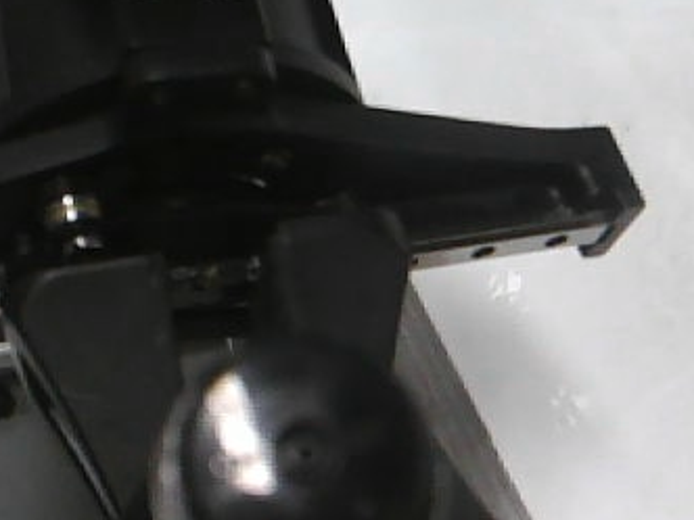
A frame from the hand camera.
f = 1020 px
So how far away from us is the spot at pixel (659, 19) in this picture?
Around 12.9 in
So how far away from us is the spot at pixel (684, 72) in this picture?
Around 12.4 in
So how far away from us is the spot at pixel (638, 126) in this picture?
Around 12.4 in
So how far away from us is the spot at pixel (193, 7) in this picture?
Around 6.0 in
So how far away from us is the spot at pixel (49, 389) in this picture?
Around 5.4 in
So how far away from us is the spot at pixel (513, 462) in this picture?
Around 11.4 in
